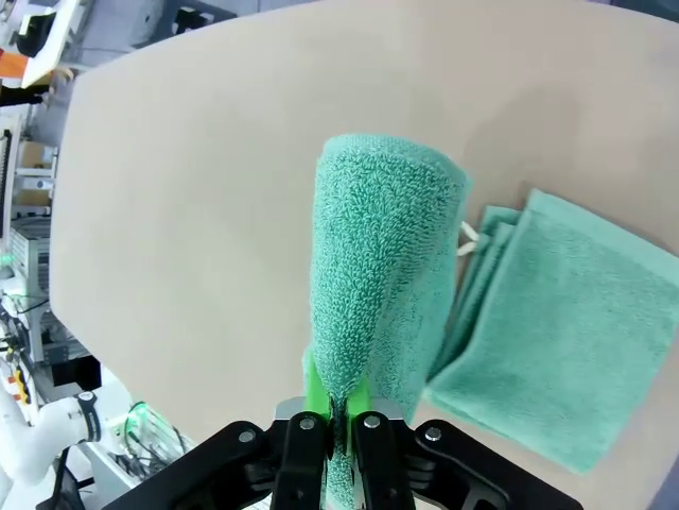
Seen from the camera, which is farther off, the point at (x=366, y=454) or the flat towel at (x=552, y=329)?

The flat towel at (x=552, y=329)

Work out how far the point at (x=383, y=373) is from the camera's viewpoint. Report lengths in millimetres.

149 mm

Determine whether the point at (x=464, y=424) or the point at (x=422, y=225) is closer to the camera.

The point at (x=422, y=225)

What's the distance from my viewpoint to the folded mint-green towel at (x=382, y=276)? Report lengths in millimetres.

128 mm

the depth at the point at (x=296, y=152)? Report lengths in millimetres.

385 mm

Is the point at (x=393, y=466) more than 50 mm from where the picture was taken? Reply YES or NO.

YES

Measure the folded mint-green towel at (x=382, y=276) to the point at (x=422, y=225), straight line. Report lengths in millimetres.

22 mm

